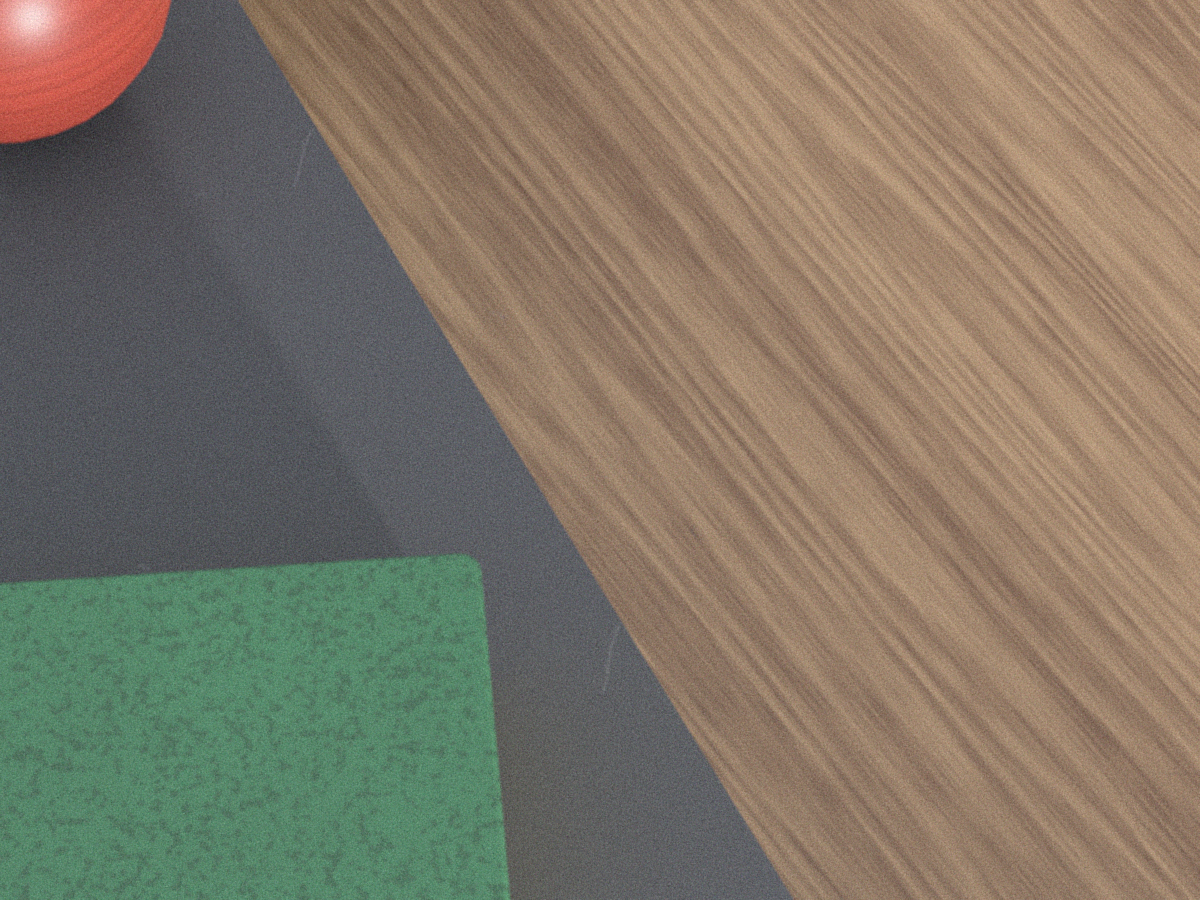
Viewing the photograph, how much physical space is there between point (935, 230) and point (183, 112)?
0.259 meters

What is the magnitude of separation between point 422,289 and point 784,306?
0.085 metres

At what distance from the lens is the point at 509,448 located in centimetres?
81.4

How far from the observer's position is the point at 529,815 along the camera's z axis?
30.31 inches

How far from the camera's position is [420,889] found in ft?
2.354

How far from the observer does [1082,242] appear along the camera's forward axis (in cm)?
106.0

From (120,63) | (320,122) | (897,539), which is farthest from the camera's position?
(320,122)

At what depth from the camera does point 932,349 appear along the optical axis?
104.1 centimetres

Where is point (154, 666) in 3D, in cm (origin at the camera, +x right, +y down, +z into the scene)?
(-7.4, 3.6, 74.1)

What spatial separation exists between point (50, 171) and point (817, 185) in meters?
0.270

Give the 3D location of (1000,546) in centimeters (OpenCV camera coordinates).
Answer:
(9.1, 2.2, 101.0)

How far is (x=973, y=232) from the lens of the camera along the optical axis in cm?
106.1

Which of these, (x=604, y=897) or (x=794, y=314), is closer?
(x=604, y=897)

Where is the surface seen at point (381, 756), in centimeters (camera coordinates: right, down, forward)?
(-3.6, 5.0, 73.2)

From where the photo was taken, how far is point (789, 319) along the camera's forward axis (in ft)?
3.430

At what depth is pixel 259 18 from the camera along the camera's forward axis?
1096 millimetres

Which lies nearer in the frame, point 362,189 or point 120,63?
point 120,63

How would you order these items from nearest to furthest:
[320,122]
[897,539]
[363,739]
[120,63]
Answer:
[363,739]
[120,63]
[897,539]
[320,122]

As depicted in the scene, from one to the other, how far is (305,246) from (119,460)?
0.059m

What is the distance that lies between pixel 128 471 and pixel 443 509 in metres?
0.058

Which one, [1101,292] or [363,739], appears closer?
[363,739]

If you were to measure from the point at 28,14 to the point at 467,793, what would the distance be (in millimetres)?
175

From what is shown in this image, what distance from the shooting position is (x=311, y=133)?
856mm
